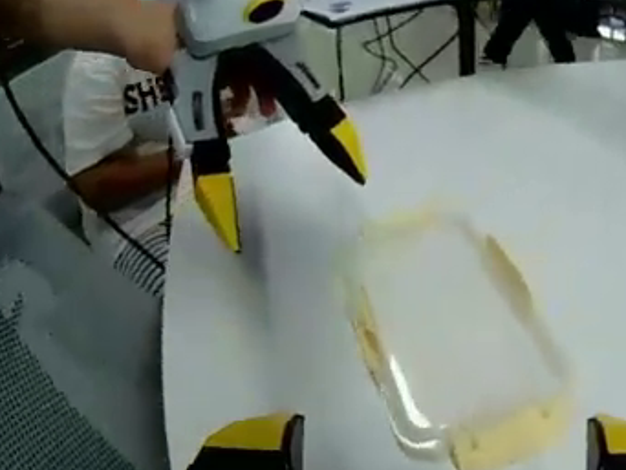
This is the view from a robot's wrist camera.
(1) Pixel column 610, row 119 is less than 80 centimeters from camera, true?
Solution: Yes.
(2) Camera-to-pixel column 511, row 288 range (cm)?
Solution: 23.7 centimeters.
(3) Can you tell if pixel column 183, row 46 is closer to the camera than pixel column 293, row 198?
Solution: Yes.
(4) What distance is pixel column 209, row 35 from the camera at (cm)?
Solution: 21.0 centimeters.
